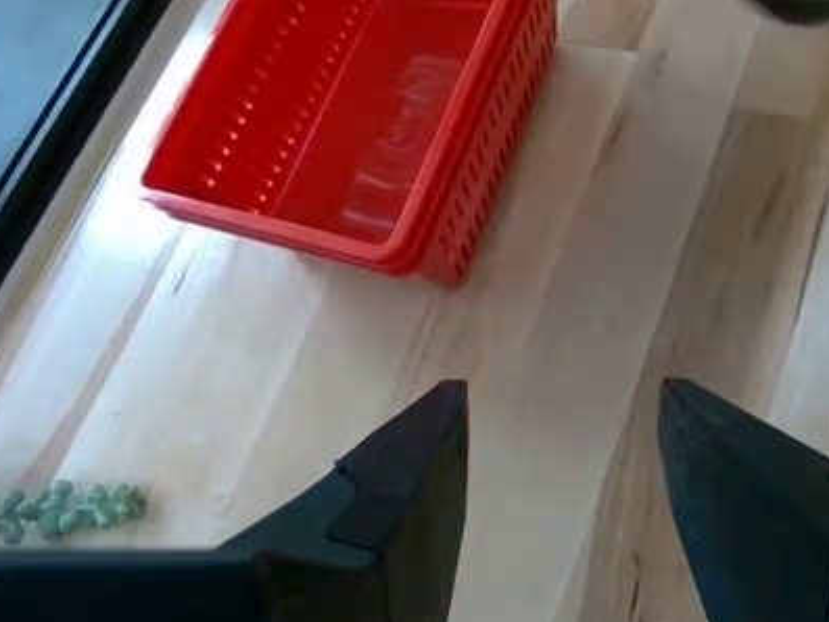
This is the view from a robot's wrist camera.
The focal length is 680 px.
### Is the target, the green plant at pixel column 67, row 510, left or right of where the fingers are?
The green plant at pixel column 67, row 510 is positioned to the gripper's left.

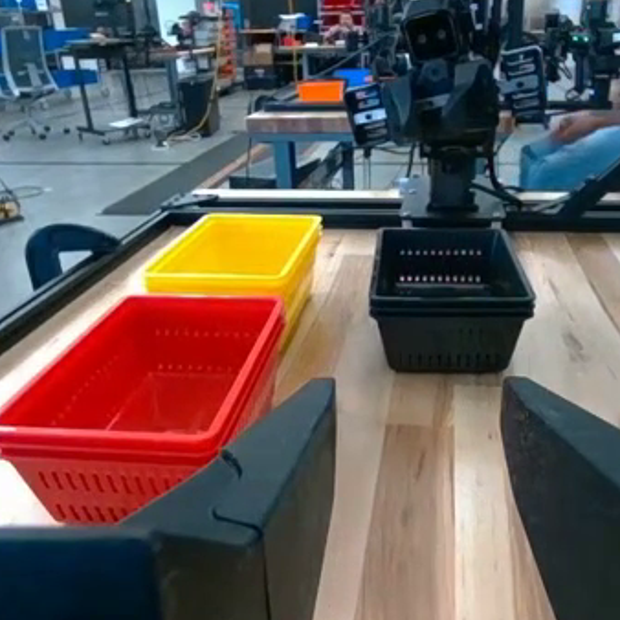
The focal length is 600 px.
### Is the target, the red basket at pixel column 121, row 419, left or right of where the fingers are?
The red basket at pixel column 121, row 419 is positioned to the gripper's left.

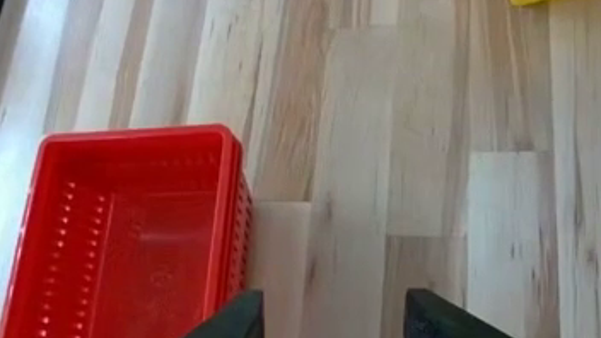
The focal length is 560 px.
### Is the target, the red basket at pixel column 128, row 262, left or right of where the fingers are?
The red basket at pixel column 128, row 262 is positioned to the gripper's left.

